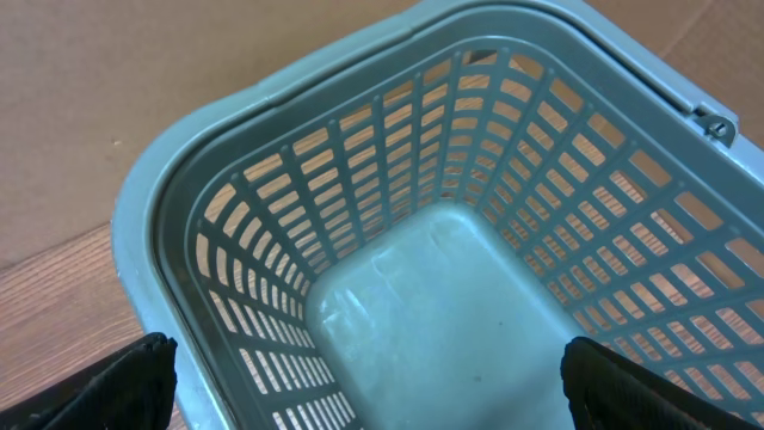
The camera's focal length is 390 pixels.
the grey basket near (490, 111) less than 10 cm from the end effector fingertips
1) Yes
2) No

2

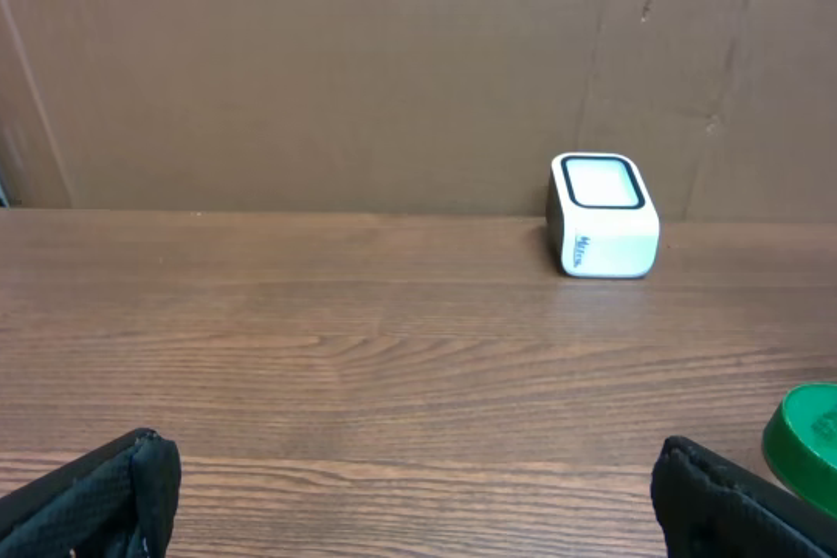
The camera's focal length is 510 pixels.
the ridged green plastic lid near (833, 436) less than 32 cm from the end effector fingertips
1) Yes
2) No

1

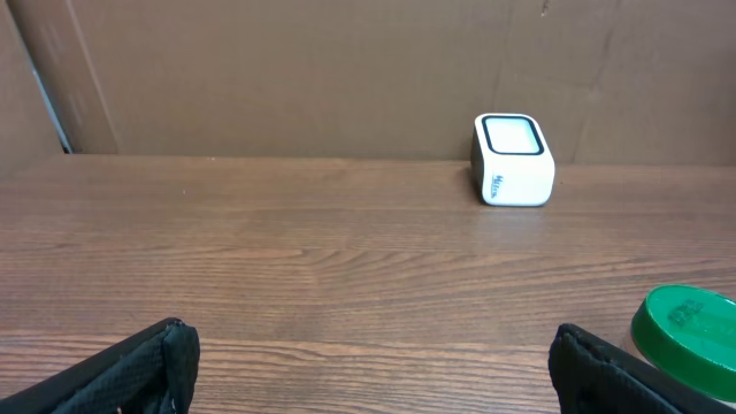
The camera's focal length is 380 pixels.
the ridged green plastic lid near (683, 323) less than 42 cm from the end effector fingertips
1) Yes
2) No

1

